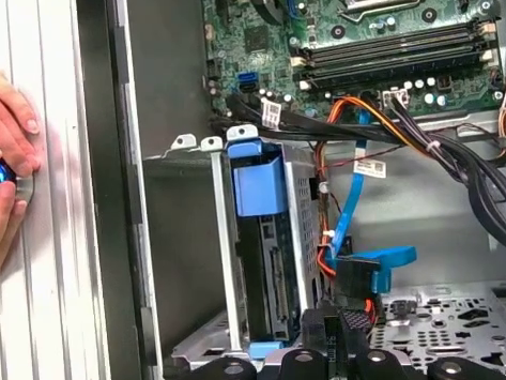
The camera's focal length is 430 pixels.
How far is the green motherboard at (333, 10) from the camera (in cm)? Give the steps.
True size ≈ 25.1 cm
Opposite edges: (203, 10), (493, 10)
Size in the image = 493 − 203 = 290 px
Distance from the camera = focal length × true size ÷ size in the image = 430 × 25.1 ÷ 290 = 37.2 cm
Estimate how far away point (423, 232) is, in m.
0.36
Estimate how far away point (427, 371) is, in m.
0.11
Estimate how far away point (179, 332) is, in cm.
27.1
